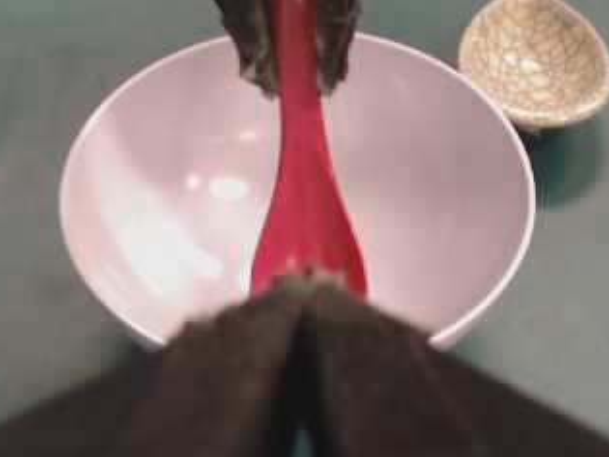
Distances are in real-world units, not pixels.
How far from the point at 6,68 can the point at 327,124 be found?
13.0cm

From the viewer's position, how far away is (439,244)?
37.6 centimetres

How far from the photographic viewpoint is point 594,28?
1.551 ft

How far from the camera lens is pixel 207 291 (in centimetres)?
37.4

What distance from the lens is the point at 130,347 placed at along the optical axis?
371 millimetres

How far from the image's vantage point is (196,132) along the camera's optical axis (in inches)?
15.50

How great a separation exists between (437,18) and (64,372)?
20.6cm

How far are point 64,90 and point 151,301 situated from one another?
0.12 metres

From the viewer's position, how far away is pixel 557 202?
41.2cm

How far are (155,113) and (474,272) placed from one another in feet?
0.36

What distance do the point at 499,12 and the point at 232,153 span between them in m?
0.12

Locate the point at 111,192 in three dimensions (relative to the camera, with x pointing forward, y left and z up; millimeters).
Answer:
(363, 57, 11)

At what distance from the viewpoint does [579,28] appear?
441 mm

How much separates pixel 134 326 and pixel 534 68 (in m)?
0.20

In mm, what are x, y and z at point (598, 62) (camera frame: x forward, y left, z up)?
(428, -102, 57)

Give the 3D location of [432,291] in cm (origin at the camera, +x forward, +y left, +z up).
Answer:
(36.5, -3.8, -1.9)

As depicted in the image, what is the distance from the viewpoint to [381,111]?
39.5 cm

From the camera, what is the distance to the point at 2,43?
0.47m
